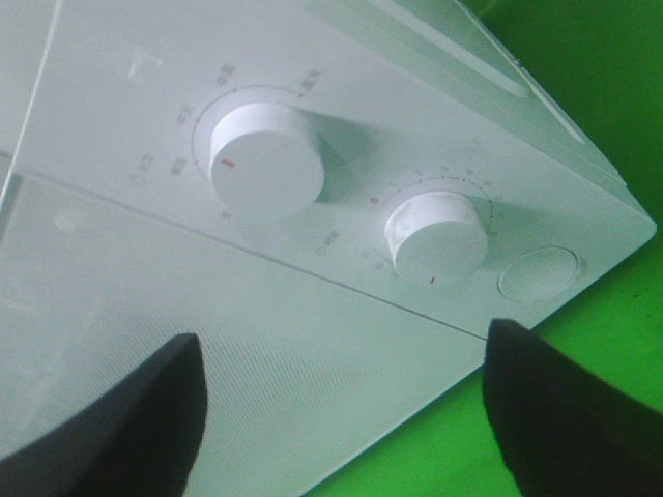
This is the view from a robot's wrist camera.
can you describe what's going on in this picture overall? a pale, boxy device with round controls on its panel and a finely textured area below them sits tilted against a plain green background. two dark, blurry gripper fingers poke in along the bottom edge.
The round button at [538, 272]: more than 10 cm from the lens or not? yes
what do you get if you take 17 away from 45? 28
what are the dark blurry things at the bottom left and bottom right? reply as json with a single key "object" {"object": "gripper fingers"}
